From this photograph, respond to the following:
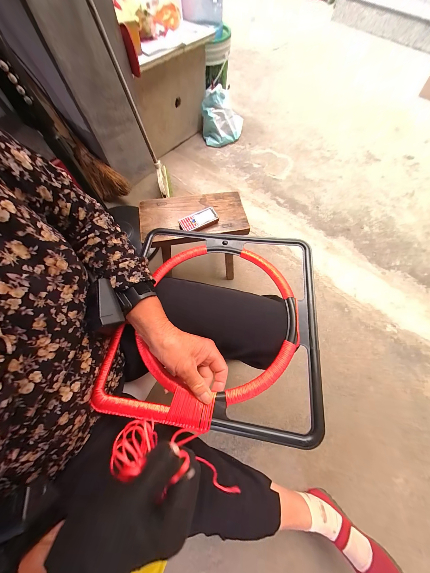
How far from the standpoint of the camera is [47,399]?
0.21 meters

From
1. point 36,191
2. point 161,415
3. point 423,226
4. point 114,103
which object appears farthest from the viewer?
point 423,226

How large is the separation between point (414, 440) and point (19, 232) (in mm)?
1193

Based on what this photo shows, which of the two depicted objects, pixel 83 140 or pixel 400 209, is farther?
pixel 400 209

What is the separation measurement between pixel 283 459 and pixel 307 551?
221 mm

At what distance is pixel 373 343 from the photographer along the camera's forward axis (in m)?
0.82

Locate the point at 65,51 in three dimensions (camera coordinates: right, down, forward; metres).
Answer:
(-0.448, -0.704, 0.569)

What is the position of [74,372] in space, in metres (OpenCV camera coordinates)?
(-0.174, 0.106, 0.235)

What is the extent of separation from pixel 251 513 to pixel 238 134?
6.333 feet

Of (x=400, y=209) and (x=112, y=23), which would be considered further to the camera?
(x=400, y=209)

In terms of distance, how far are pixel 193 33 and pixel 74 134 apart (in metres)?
0.80

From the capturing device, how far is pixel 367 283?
0.94 metres

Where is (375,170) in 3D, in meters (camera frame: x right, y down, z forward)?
(1.069, -0.773, 1.264)

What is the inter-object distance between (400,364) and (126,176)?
1585 mm

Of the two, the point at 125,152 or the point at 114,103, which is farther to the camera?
the point at 125,152

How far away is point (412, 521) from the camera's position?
1.981 ft

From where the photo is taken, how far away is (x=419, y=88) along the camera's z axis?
1.53 metres

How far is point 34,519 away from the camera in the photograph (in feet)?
0.57

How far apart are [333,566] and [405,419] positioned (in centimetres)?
51.0

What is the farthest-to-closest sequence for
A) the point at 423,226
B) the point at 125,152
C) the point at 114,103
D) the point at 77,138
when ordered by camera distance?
the point at 423,226, the point at 125,152, the point at 77,138, the point at 114,103

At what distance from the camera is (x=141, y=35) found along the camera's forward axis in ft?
2.75

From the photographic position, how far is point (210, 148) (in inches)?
55.97

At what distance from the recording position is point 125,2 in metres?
0.77
